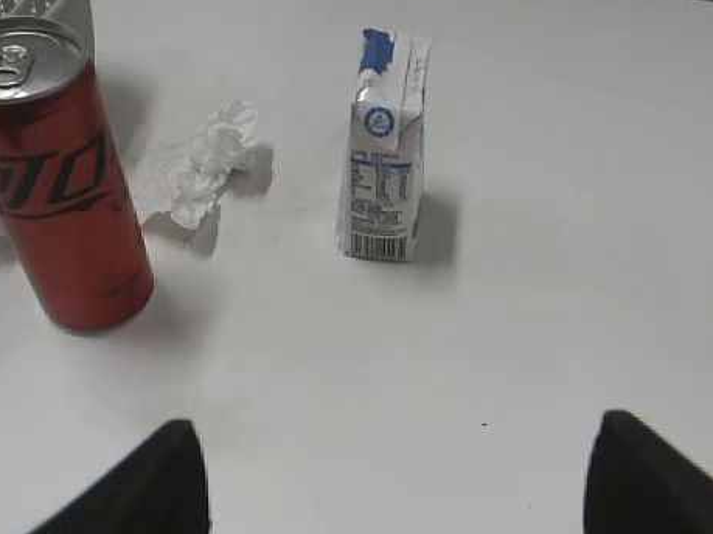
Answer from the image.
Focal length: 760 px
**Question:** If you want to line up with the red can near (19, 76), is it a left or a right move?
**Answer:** left

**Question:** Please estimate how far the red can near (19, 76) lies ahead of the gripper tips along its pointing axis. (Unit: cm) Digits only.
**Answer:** 19.2

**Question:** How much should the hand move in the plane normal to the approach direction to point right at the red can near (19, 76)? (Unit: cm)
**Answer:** left by 13.4, up by 3.8

